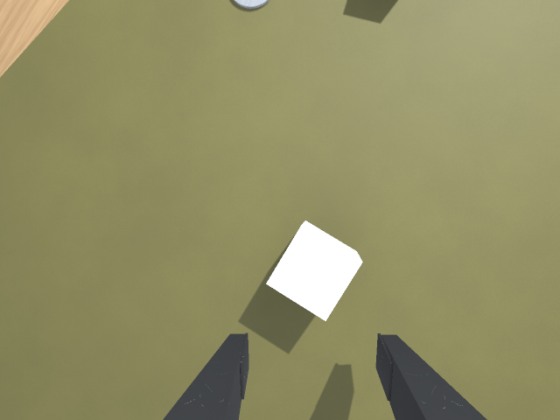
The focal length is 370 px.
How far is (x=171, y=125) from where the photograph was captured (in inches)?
7.40

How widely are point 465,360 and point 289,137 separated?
0.14m

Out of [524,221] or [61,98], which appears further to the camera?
[61,98]

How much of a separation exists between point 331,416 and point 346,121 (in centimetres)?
14.7

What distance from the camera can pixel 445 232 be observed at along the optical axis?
17.3 cm

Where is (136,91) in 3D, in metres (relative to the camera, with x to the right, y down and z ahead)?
(-0.074, -0.062, 0.190)

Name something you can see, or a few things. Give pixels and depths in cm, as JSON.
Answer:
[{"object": "block", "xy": [315, 270], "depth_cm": 15.2}]

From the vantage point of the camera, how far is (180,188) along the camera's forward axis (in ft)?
0.62

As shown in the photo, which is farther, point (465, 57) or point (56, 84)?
point (56, 84)

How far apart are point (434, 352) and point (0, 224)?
0.24 meters

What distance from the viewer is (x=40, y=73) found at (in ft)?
0.64

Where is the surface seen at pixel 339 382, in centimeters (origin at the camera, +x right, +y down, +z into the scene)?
(2.9, 8.6, 18.2)

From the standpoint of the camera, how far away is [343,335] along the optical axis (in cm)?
18.1

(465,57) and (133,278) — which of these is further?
(133,278)

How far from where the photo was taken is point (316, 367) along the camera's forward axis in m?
0.18

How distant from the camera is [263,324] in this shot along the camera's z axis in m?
0.19

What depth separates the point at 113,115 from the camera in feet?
0.63

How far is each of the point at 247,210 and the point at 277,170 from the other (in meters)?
0.03
